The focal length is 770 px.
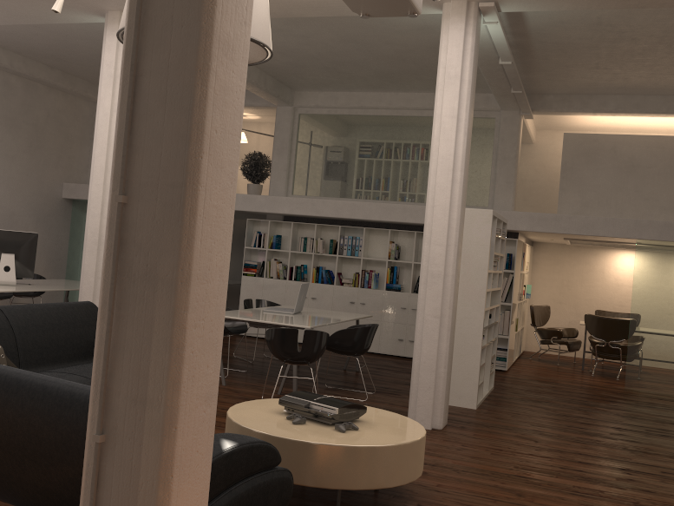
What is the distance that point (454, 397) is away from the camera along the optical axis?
1061 centimetres

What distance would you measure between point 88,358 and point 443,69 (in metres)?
5.21

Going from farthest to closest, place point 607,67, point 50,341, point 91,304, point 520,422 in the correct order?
point 607,67, point 520,422, point 91,304, point 50,341

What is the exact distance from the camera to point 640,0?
338 inches

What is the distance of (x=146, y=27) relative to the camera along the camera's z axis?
303 centimetres

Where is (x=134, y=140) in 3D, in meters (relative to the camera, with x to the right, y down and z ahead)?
(-0.81, -0.45, 3.03)

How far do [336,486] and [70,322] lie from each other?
13.0 ft

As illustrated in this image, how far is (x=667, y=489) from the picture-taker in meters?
7.40

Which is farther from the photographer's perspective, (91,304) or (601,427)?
(601,427)

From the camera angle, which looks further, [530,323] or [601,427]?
[530,323]

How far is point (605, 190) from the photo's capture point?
49.5ft

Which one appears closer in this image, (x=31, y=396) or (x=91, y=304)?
(x=31, y=396)

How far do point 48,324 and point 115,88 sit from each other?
4036mm

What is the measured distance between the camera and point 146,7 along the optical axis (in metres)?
3.03

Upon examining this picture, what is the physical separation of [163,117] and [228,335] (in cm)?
852

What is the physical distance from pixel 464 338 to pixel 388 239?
5.32 metres

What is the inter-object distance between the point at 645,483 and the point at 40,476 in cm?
580

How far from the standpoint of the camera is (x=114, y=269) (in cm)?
301

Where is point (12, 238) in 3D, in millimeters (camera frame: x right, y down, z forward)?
(-5247, -237, 12207)

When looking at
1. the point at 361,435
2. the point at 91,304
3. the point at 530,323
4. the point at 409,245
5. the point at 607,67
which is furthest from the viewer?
the point at 530,323

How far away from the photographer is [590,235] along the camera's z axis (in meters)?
13.8

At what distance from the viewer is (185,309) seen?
2.97 metres

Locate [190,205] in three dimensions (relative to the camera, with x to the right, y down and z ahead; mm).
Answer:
(-570, -186, 2965)
